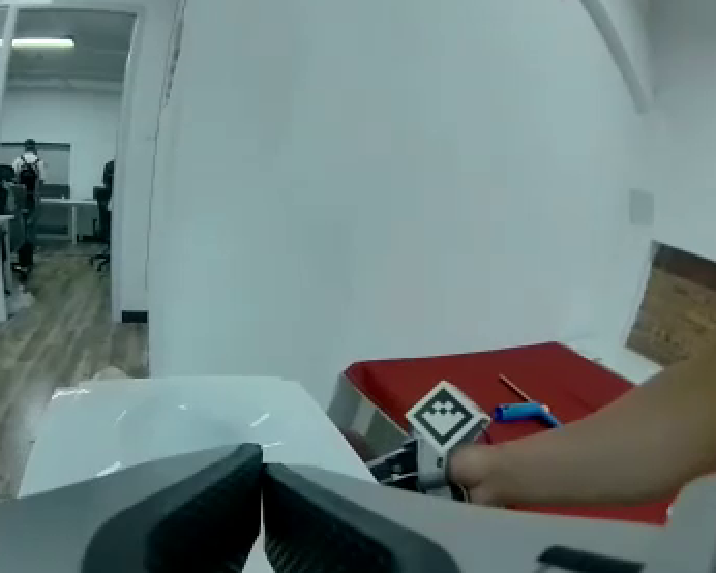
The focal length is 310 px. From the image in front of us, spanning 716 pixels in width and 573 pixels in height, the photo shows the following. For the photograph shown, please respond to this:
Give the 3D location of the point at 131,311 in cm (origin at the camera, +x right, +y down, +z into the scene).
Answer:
(-172.7, 17.5, 197.8)

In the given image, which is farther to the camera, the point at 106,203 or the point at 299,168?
the point at 106,203

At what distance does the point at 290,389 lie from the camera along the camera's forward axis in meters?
0.377

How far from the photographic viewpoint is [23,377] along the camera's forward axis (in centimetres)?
101.1

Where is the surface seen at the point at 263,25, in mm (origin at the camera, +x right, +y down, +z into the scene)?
(-114, -404, 393)

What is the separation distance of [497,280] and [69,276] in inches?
150.93

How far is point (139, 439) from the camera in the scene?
0.725 ft

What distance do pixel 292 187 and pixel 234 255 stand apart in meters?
0.148

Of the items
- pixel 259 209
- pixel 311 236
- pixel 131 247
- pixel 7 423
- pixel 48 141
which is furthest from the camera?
pixel 48 141

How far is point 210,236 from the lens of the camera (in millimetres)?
439

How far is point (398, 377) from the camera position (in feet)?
2.253

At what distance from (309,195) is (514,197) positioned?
0.648m

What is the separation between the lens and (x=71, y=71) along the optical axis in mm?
2560

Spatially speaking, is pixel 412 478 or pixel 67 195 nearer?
pixel 412 478

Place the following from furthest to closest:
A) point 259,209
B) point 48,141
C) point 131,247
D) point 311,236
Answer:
point 48,141 → point 131,247 → point 311,236 → point 259,209

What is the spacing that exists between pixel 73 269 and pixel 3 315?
154.9cm

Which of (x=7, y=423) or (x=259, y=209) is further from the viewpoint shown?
(x=7, y=423)

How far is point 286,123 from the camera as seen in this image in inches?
18.15

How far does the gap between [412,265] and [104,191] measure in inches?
149.30

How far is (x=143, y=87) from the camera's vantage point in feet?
5.282

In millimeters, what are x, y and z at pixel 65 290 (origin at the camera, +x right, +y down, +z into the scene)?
(-2748, -10, 2127)

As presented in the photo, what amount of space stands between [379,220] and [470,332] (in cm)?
51.5

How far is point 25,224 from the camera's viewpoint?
82.67 inches
